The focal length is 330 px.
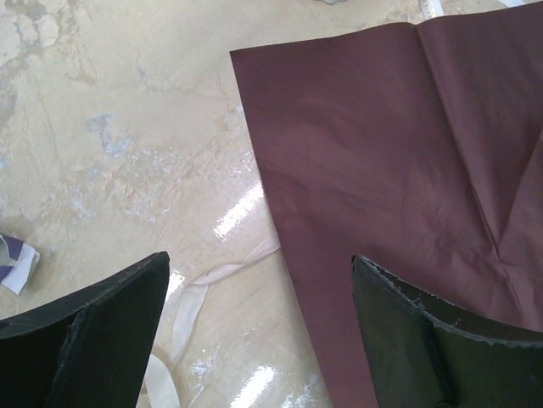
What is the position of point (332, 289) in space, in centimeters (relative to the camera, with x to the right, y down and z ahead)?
(6.3, 9.5, 37.9)

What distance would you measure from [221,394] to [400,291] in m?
0.322

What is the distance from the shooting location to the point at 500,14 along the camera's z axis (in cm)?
49.6

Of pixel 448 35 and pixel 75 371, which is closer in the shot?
pixel 75 371

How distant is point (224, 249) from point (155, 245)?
77 mm

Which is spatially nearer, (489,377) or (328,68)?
(489,377)

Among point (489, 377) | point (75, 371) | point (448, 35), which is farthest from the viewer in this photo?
point (448, 35)

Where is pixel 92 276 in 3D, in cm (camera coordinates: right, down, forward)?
(-20.0, 7.6, 35.6)

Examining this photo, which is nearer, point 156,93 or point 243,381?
point 243,381

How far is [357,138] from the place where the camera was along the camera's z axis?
427 millimetres

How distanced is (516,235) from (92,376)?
0.501m

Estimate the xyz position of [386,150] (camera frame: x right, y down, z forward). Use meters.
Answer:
(0.142, -0.072, 0.429)

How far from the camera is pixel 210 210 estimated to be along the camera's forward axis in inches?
15.21

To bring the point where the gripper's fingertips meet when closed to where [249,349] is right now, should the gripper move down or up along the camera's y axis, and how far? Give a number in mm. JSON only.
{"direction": "down", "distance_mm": 133}

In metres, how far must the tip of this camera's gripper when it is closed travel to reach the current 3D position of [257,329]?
0.247

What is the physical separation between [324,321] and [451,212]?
0.717 feet

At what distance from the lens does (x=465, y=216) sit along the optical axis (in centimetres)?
42.6

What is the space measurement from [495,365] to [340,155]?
1.252ft

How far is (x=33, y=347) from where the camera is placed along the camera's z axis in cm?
6.3

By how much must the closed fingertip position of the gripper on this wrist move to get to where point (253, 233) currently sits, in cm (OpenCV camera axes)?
(-2.0, 0.7, 23.9)

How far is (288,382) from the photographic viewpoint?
14.24 inches

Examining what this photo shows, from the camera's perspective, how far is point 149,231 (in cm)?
37.3

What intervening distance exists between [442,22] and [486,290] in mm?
380

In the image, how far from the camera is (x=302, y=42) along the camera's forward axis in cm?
44.4

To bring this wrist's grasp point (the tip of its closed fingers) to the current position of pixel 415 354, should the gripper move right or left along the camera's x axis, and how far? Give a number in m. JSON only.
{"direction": "right", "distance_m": 0.042}

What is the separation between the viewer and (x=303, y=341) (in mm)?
372

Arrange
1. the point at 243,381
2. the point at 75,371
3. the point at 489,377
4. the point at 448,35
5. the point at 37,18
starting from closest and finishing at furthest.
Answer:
the point at 489,377
the point at 75,371
the point at 243,381
the point at 37,18
the point at 448,35
